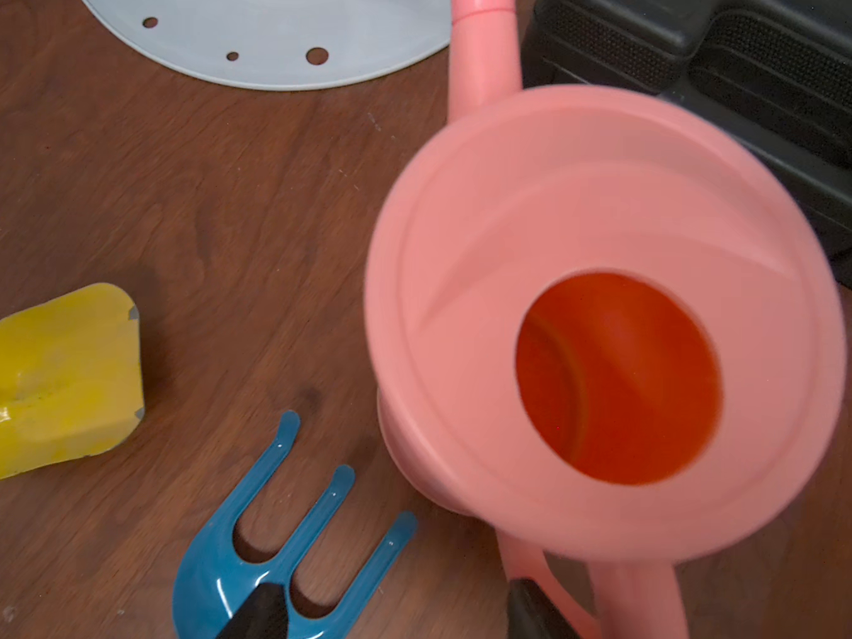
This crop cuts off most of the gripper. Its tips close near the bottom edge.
Please check if the fingers are aligned to the blue fork within 0.05 m. Reply YES or NO.
NO.

How far in the gripper's pointing direction does the blue fork lie beyond the fingertips? Roughly is fine.
0.06 m.

